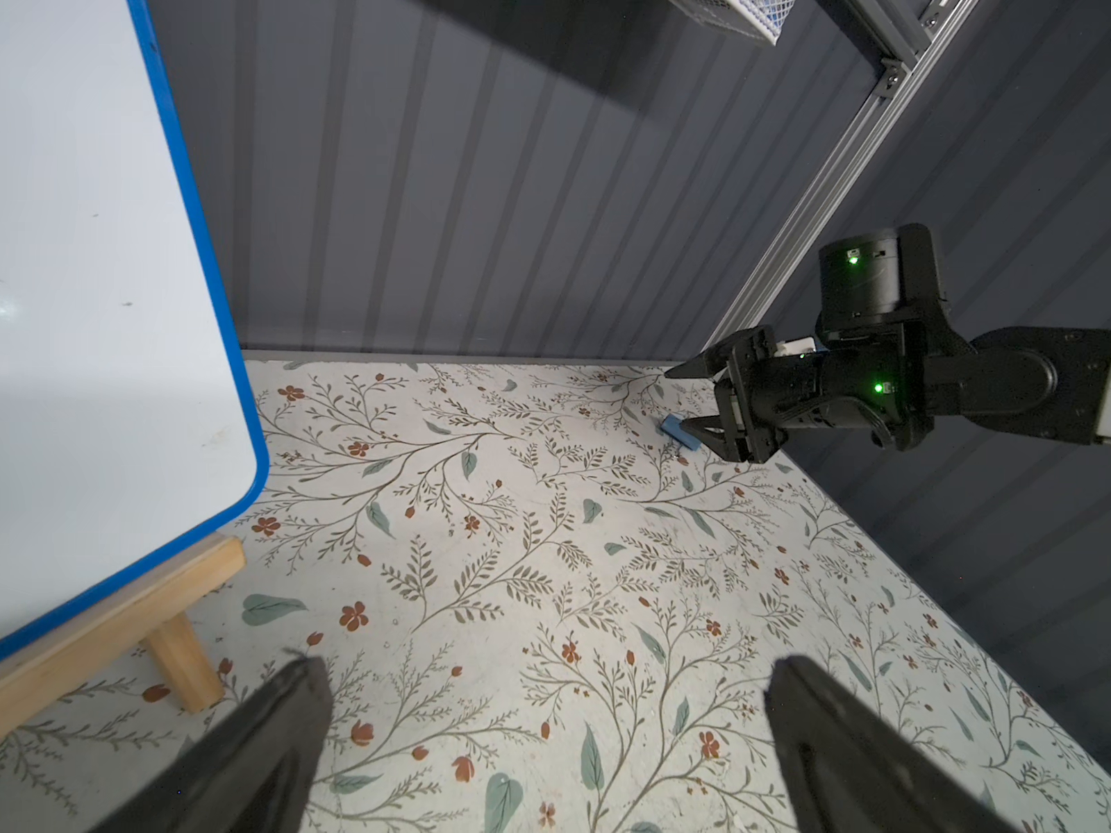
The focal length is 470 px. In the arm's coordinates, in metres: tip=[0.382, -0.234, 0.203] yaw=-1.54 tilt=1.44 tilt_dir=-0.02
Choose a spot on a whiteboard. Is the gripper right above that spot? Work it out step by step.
Whiteboard: pixel (73, 446)
Where the gripper would land: below the picture
Error right in the picture ≈ -0.146 m
Error up in the picture ≈ 0.072 m
Picture right, in the arm's axes = (cos(yaw), sin(yaw)) = (cos(-1.54), sin(-1.54)) = (0.031, -1.000)
Picture up, in the arm's axes = (-sin(yaw), cos(yaw)) = (1.000, 0.031)
Move = error right × picture right + error up × picture up = -0.146 × (0.031, -1.000) + 0.072 × (1.000, 0.031) = (0.067, 0.148) m
Target = tip + move = (0.382, -0.234) + (0.067, 0.148) = (0.449, -0.086) m
Length of the move = √(0.067² + 0.148²) = 0.162 m
Lined up (within 0.02 m)? 0.162 ≥ 0.02, so no
